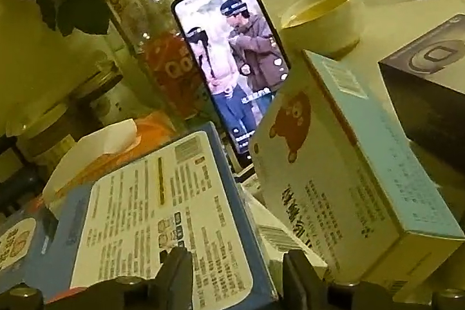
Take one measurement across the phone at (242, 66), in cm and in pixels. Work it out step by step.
Physical size ~ 7.0 cm
Edge pixels: (205, 82), (282, 50)
Size in the image = sqrt((282 - 205)**2 + (82 - 50)**2) = 83 px
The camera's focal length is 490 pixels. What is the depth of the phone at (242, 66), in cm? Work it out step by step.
Depth = focal length * physical size / size in the image = 490 * 7.0 / 83 = 41.3 cm
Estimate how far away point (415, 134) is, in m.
0.32
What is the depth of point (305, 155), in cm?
24.9
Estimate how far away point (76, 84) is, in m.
0.62
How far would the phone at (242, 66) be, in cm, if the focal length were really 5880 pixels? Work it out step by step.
Depth = focal length * physical size / size in the image = 5880 * 7.0 / 83 = 495.9 cm
